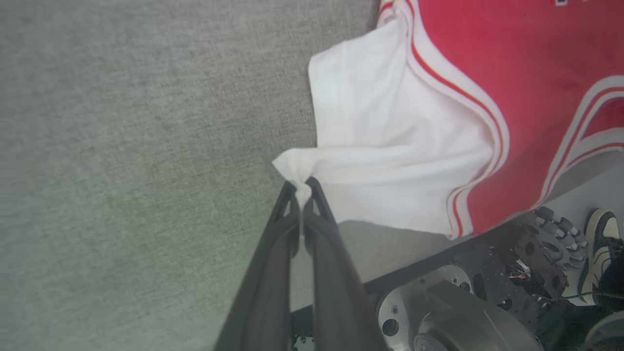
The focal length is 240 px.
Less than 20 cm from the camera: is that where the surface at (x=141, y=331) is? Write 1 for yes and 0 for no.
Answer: 1
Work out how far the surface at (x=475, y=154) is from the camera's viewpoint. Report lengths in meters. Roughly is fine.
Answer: Approx. 0.13 m
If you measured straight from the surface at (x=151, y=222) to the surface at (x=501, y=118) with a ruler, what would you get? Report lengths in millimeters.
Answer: Approx. 195 mm
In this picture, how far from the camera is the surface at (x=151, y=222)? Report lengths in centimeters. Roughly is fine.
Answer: Approx. 11 cm
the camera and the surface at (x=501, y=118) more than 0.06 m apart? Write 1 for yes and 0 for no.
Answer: 1
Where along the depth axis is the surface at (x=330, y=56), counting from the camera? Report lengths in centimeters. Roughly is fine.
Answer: Approx. 12 cm
